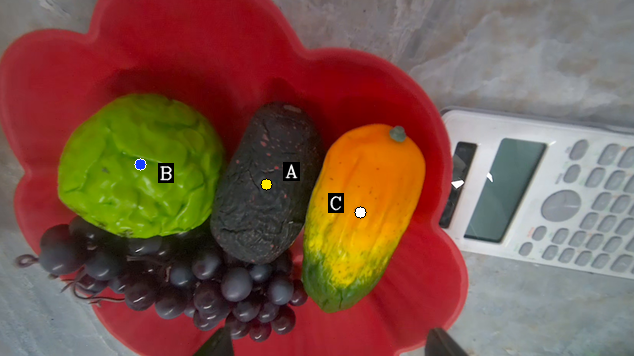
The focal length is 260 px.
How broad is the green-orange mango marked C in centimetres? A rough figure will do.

4

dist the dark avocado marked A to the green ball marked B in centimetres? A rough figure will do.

5

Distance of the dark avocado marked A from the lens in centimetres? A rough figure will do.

12

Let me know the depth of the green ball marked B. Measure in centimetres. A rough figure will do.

11

